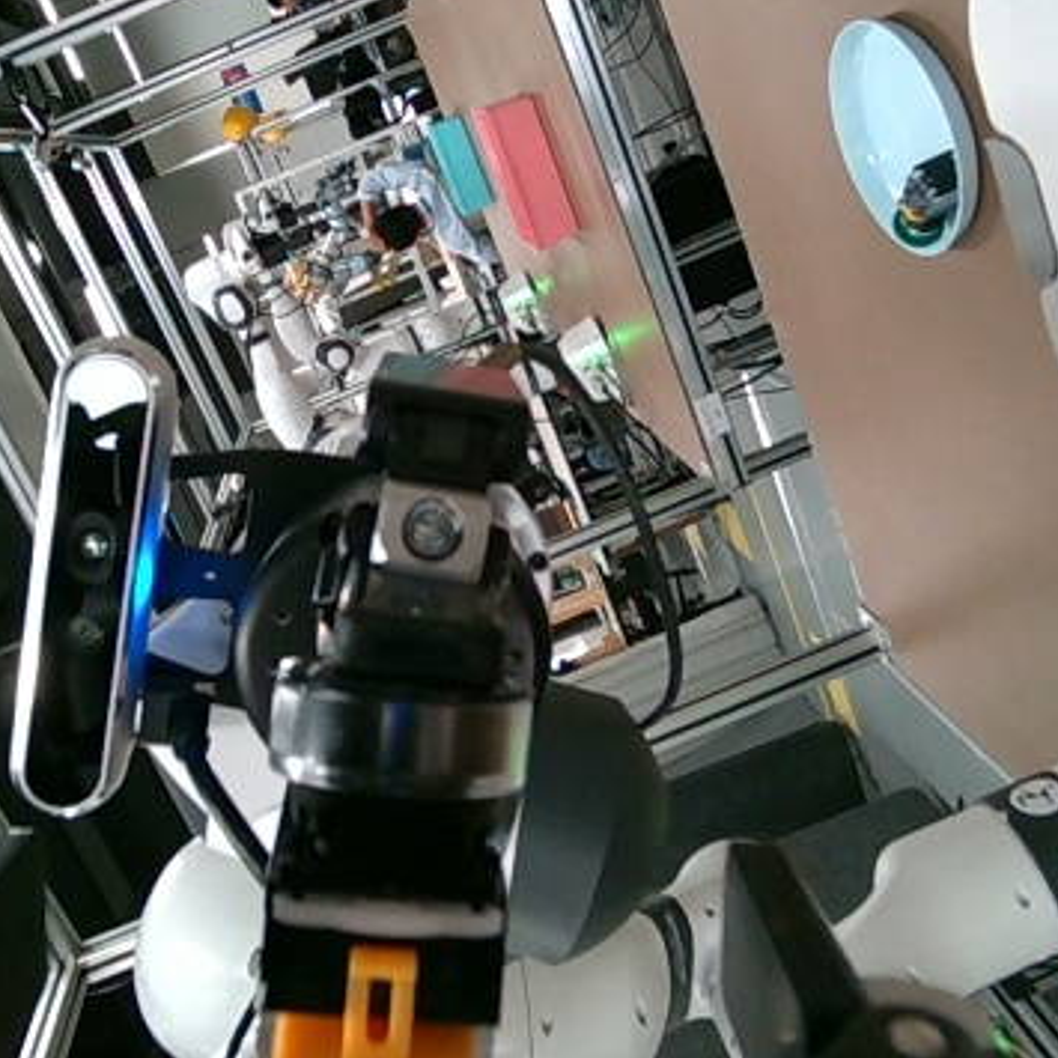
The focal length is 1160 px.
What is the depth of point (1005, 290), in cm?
82.4
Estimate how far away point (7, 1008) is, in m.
0.14
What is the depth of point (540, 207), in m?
2.69
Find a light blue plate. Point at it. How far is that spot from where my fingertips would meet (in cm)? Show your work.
Where the fingertips would meet: pixel (393, 865), depth ≈ 16.4 cm
Light blue plate: pixel (901, 111), depth ≈ 83.4 cm
Forward = object depth − fingertip depth = 83.4 − 16.4 = 67.0 cm
Right of the fingertips ≈ 32.4 cm
Down from the fingertips ≈ -30.2 cm
Straight-line distance = √(forward² + right² + down²) = √(67.0² + 32.4² + (-30.2)²) = 80.3 cm
